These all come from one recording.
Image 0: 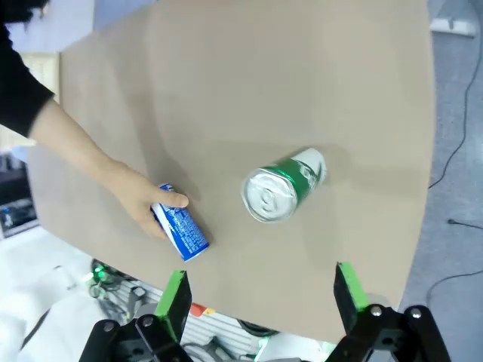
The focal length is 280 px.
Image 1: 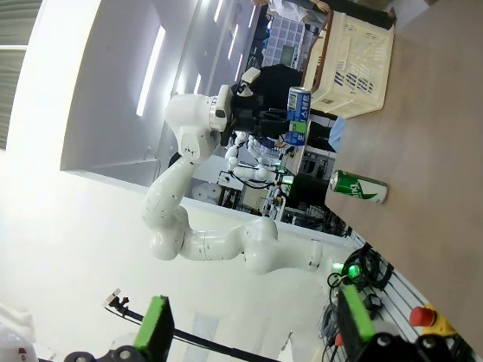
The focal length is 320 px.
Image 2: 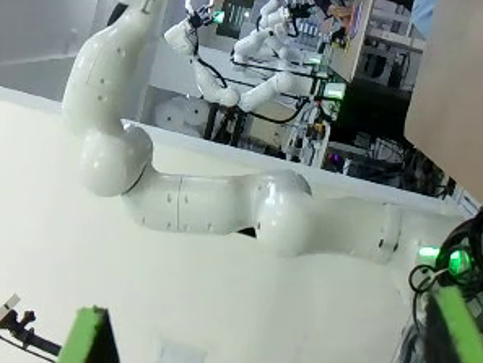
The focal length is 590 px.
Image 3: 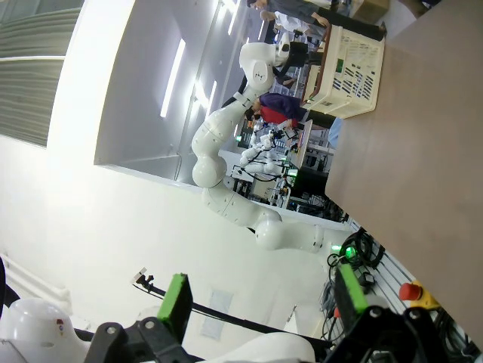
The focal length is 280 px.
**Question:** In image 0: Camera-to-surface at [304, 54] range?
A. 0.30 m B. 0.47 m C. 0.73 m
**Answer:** A

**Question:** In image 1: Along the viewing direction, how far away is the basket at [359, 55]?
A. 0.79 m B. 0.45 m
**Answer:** A

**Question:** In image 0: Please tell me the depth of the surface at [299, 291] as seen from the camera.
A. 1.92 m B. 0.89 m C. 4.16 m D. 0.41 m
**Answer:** D

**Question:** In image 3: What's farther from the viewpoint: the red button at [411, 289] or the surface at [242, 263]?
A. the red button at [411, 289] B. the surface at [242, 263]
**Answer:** B

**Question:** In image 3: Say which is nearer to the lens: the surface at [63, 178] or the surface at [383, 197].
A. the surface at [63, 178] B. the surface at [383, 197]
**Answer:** B

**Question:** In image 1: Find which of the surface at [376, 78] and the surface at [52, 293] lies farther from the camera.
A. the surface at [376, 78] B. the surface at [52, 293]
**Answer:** B

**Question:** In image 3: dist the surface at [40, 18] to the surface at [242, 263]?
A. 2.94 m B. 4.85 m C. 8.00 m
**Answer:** B

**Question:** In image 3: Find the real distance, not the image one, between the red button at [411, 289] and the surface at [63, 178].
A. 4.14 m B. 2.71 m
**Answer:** B

